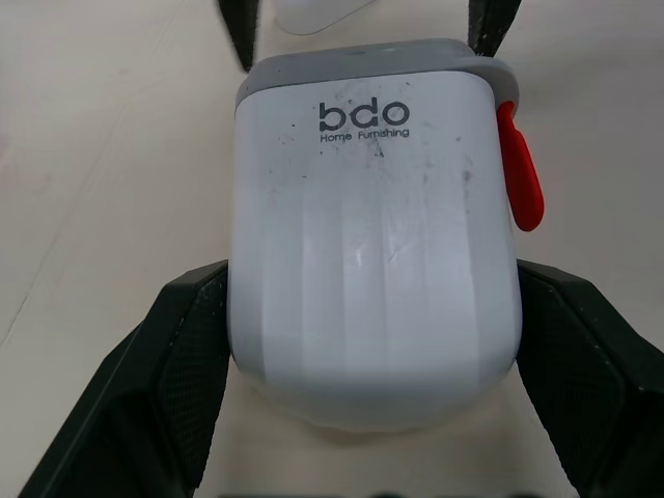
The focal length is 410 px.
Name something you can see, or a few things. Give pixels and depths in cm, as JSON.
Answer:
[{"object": "rigid soap case", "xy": [374, 228], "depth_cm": 7.7}]

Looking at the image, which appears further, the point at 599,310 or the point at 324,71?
the point at 324,71

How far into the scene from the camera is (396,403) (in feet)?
0.230

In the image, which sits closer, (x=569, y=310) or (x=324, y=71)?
(x=569, y=310)

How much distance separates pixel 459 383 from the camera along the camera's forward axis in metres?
0.069

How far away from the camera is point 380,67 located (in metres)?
0.088

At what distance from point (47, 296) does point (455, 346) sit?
0.564ft

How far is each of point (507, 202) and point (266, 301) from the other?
5.3cm

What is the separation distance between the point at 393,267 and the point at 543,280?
0.030 meters

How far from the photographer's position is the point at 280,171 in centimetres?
8.4

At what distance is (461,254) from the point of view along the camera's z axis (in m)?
0.074

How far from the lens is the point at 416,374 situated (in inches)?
2.70

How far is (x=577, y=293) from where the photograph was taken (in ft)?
0.232

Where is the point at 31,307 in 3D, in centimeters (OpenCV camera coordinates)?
(-12.5, 2.5, 16.7)

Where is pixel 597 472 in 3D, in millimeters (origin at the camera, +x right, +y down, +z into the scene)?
(41, 35, 63)

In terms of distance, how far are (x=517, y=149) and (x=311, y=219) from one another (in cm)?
5.0

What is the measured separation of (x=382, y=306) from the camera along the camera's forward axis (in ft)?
0.236
